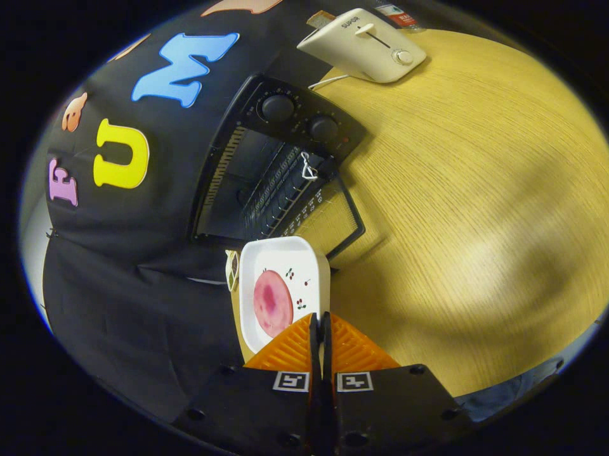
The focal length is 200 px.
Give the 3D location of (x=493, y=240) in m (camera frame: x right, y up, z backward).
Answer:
(0.164, -0.012, -0.120)

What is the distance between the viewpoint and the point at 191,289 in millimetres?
875

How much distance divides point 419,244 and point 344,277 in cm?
11.2

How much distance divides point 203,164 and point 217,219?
0.176 m

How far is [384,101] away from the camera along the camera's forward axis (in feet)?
0.793

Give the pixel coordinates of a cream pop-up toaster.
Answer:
(366,45)

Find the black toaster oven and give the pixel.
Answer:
(269, 164)

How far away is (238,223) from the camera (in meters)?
0.409

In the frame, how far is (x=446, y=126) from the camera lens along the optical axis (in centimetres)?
16.5

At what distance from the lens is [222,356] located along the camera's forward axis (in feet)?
2.152

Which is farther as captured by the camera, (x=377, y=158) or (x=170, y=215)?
(x=170, y=215)

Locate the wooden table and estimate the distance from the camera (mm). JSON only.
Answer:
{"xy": [485, 209], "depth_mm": 130}

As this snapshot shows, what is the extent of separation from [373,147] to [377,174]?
5.1cm

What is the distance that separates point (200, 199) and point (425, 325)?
33.6cm

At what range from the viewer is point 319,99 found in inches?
7.46

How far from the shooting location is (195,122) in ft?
1.714

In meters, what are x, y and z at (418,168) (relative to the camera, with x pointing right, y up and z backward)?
(0.127, 0.079, -0.196)

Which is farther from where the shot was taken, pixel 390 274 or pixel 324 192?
pixel 324 192

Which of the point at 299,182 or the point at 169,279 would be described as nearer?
the point at 299,182

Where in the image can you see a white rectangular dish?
(295, 266)

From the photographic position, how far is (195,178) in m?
0.677
